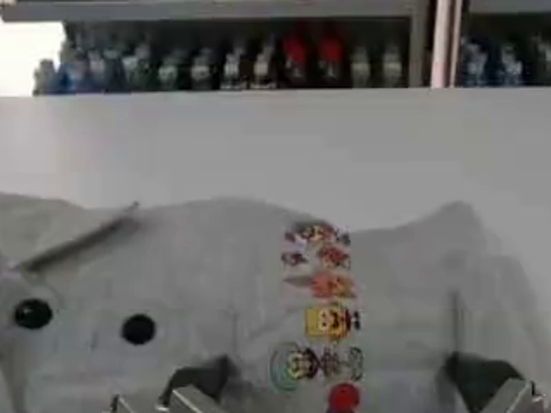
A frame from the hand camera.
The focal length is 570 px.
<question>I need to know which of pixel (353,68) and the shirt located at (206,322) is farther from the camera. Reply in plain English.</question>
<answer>Pixel (353,68), it's more distant.</answer>
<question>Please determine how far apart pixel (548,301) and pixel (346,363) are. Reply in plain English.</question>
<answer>Best guess: 11.4cm.</answer>
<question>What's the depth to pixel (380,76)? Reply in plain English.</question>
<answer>The depth is 129.5cm.</answer>
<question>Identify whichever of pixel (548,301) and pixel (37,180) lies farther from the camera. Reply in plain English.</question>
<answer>The more distant is pixel (37,180).</answer>
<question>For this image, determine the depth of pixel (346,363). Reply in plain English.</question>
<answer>Close to 21.6cm.</answer>
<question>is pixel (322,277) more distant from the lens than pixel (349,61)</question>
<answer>no</answer>
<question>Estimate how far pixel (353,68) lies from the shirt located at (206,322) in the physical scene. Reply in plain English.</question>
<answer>About 110.9cm apart.</answer>
